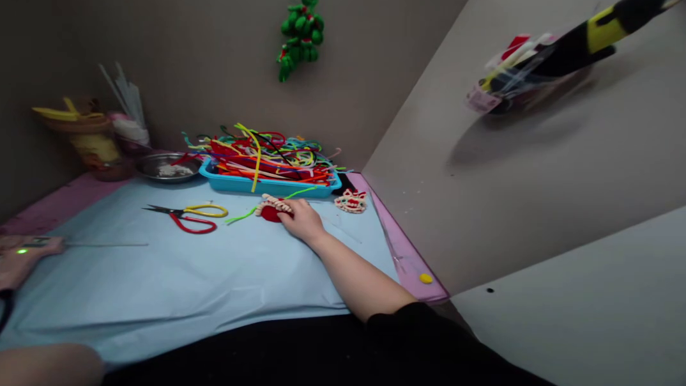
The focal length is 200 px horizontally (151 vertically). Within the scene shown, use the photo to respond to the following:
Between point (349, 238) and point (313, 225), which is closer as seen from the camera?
point (313, 225)

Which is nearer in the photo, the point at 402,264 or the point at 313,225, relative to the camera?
the point at 313,225

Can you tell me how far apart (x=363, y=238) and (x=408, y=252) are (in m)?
0.117

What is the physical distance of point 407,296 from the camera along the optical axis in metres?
0.305

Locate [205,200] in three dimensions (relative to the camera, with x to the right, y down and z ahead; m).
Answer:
(-0.324, 0.023, 0.430)

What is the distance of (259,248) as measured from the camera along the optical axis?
0.348m

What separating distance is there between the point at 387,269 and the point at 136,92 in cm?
78.5

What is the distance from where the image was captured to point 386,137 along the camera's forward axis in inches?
27.68

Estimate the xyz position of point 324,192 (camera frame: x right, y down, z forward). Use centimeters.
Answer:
(-5.8, 0.1, 58.7)

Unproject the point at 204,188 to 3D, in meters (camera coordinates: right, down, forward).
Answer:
(-0.356, -0.015, 0.470)

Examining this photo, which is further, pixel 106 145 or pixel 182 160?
pixel 182 160

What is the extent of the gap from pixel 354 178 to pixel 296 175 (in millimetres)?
283

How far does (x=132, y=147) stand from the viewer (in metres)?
0.479

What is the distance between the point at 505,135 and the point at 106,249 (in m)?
0.713

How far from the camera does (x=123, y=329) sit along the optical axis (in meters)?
0.202

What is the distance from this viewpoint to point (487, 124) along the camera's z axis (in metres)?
0.416

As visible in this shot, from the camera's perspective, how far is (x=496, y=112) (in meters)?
0.359

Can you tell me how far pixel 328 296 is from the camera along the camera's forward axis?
1.064 ft

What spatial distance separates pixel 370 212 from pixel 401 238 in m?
0.127

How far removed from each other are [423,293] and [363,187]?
43.7 centimetres

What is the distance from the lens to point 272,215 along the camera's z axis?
0.429 meters
